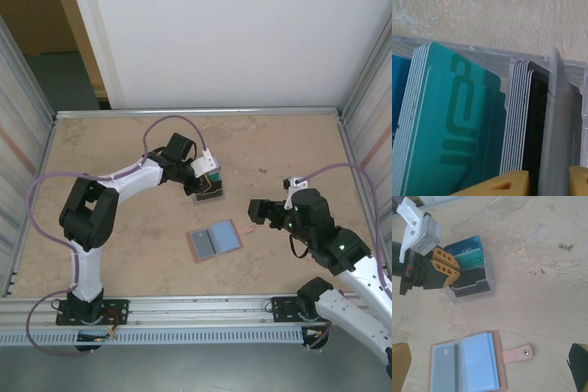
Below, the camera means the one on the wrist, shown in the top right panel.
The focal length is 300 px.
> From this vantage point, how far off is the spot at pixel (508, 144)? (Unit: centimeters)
11.7 cm
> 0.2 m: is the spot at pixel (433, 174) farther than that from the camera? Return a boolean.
false
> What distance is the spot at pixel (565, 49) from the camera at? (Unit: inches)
6.8 in
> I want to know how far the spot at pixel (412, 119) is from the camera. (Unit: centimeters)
11.1 cm
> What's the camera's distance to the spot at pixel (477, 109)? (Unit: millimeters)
134 mm
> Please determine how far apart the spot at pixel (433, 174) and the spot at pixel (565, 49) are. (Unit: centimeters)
10.5 cm
